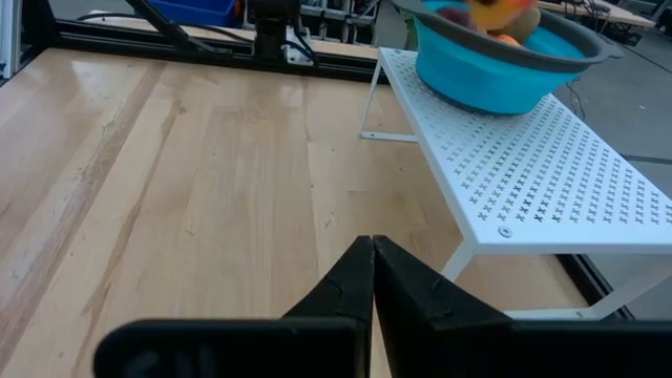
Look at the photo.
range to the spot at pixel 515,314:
35.1 centimeters
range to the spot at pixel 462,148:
30.6 centimeters
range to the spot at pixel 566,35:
37.6 centimeters
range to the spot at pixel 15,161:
37.6 centimeters
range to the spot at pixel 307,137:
50.8 centimeters
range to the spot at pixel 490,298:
36.0 centimeters
